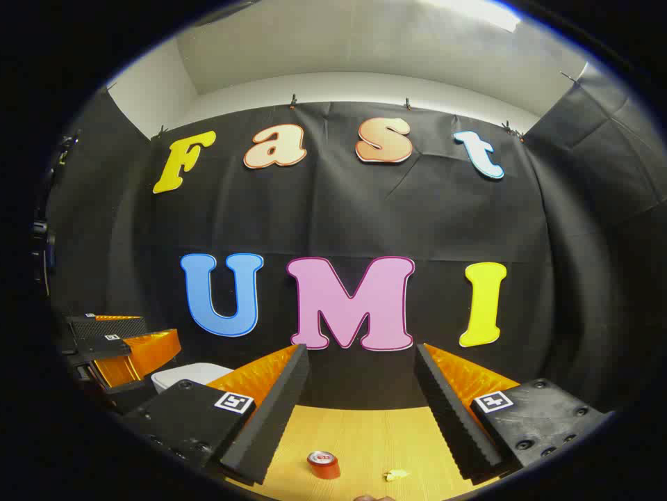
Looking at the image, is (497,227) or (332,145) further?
(332,145)

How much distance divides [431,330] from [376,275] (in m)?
0.236

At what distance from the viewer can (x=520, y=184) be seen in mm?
550

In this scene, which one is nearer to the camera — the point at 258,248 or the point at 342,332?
the point at 342,332

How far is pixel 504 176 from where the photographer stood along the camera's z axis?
0.564 metres

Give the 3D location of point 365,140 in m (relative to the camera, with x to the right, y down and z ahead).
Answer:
(0.096, -0.415, 0.643)

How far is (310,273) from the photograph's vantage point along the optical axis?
0.574 metres

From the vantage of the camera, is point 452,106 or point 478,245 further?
point 452,106

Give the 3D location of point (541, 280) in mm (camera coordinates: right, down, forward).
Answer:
(687, 105, 476)

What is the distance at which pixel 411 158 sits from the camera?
611 millimetres

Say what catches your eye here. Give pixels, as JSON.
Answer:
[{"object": "small yellowish crumpled paper", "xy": [397, 474]}, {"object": "wooden desk", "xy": [365, 435]}, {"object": "bin", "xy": [187, 376]}, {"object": "pop can", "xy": [323, 464]}]

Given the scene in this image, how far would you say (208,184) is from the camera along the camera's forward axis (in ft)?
2.025

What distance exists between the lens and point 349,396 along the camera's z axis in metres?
0.533

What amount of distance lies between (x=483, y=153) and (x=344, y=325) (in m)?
0.822

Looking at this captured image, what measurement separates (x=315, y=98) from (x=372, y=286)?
0.886 meters

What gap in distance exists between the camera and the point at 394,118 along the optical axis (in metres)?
0.658

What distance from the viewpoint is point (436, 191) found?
58.0 cm

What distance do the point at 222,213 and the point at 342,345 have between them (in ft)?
1.888
